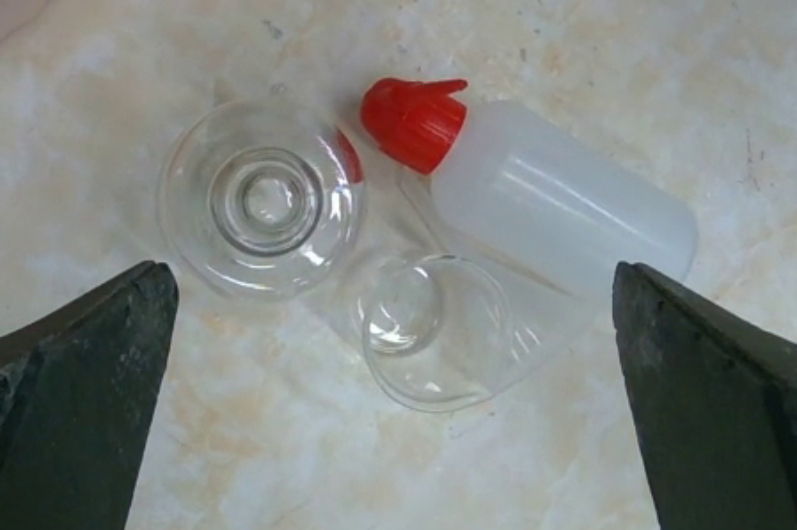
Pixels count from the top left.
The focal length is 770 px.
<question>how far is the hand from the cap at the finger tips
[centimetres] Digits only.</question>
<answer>16.2</answer>
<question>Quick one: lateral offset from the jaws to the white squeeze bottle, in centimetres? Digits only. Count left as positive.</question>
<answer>-5.7</answer>
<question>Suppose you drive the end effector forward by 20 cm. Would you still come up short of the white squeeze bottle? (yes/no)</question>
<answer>No.</answer>
